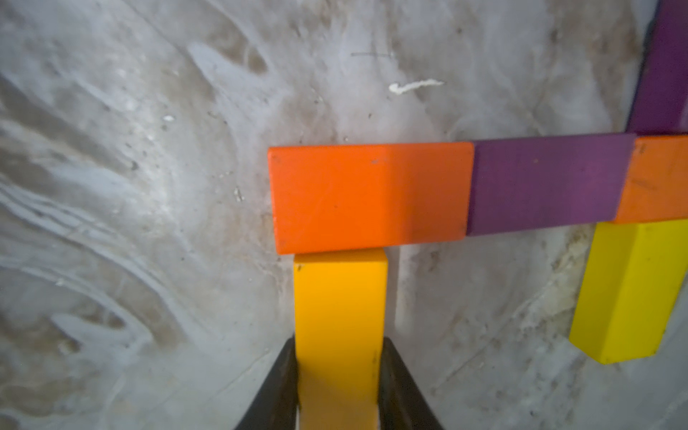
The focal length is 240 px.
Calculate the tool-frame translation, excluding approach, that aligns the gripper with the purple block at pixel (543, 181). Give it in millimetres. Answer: Right by 65 millimetres, up by 62 millimetres
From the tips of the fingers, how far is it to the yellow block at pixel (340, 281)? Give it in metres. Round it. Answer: 0.04 metres
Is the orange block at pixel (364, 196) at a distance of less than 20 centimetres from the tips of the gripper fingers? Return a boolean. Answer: True
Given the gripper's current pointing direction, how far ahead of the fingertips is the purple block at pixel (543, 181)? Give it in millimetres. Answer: 12 millimetres
